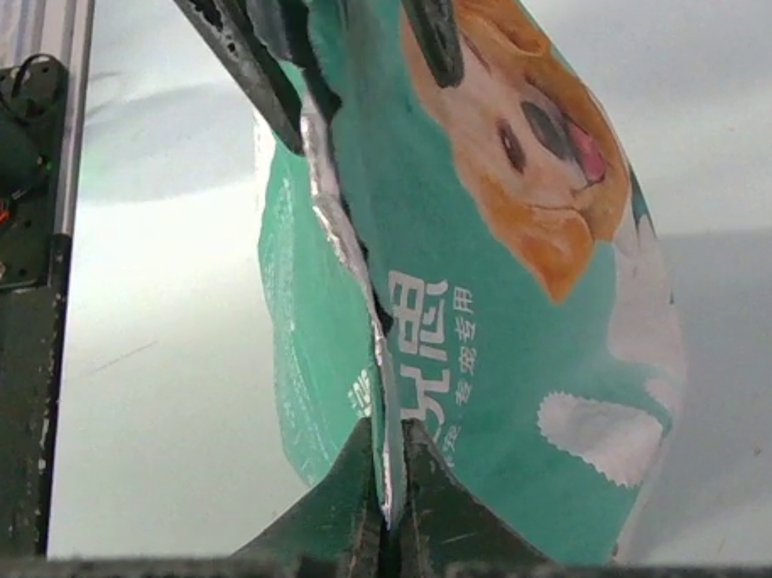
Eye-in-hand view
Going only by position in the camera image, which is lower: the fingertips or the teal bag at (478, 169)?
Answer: The fingertips
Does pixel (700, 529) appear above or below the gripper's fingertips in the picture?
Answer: Below
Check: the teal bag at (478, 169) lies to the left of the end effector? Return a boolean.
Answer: False
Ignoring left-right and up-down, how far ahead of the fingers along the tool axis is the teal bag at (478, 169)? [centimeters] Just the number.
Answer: 6.6
